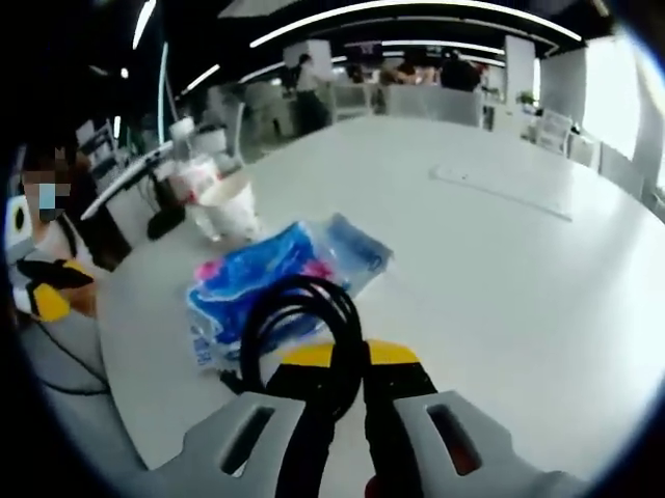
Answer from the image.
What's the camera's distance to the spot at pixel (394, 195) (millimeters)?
316 millimeters
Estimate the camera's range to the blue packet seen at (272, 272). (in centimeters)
18.5 centimeters
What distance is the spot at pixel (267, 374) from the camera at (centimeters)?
14.3 centimeters
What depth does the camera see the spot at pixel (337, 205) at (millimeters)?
310 millimeters
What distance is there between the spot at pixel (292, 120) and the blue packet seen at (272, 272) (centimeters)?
374.1 centimeters
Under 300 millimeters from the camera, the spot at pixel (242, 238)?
yep
